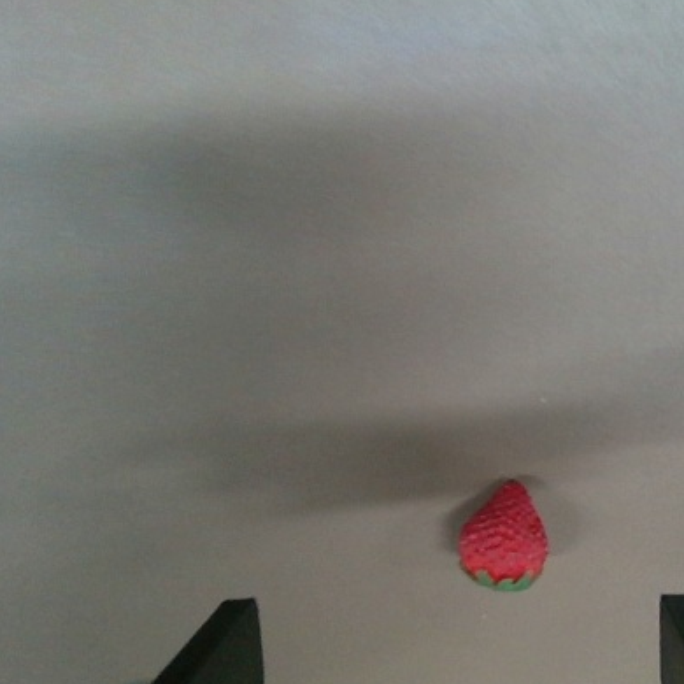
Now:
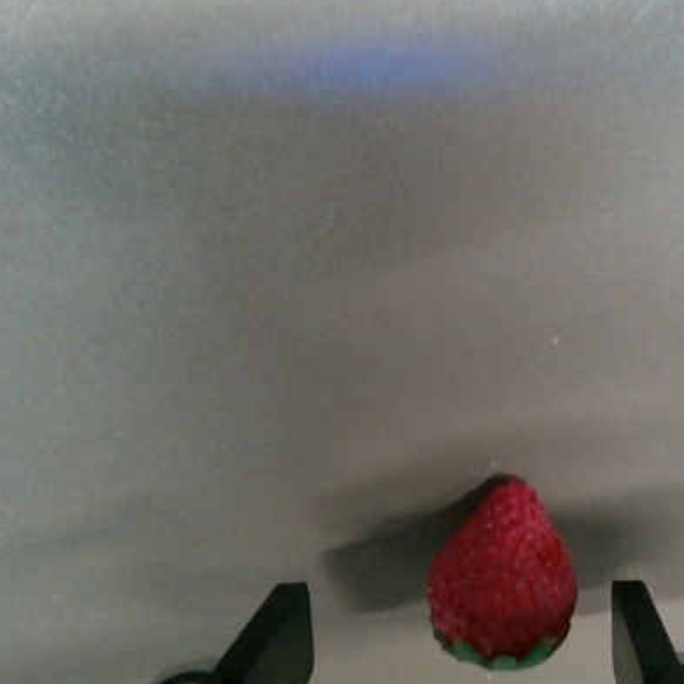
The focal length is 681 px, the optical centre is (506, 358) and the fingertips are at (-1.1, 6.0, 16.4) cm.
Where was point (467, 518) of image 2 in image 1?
[485, 504]
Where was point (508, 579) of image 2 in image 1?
[510, 542]
